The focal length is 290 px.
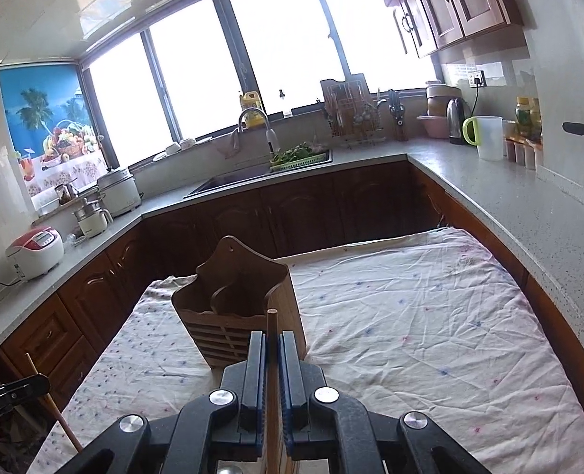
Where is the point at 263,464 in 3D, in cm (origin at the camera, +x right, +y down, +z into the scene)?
(-2.6, 24.3, 24.3)

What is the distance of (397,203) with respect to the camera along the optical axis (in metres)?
1.29

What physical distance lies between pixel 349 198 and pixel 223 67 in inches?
53.68

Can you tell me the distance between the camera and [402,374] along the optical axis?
0.32 m

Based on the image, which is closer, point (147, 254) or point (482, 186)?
point (482, 186)

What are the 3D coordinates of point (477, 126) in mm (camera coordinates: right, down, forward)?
(669, -410, 842)

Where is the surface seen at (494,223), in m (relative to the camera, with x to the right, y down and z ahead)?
(0.412, -0.036, 0.491)

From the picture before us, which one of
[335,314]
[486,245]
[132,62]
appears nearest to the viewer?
[335,314]

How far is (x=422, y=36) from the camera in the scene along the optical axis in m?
1.10

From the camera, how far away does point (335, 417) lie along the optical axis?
67 mm

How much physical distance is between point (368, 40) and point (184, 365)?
2.07m

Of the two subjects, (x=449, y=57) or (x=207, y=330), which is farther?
(x=449, y=57)

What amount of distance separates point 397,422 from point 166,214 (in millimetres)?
1584

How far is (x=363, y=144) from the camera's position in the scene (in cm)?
159.7

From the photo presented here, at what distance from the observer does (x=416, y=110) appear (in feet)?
4.87

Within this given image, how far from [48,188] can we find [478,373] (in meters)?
2.25

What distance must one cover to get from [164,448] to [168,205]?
1.56 meters

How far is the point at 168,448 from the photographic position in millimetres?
51

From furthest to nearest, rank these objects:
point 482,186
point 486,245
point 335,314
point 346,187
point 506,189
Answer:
point 346,187
point 482,186
point 506,189
point 486,245
point 335,314

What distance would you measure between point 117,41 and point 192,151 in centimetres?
126.5

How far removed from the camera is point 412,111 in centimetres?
148.7

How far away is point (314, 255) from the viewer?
62.3 cm

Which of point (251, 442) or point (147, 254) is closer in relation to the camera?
point (251, 442)
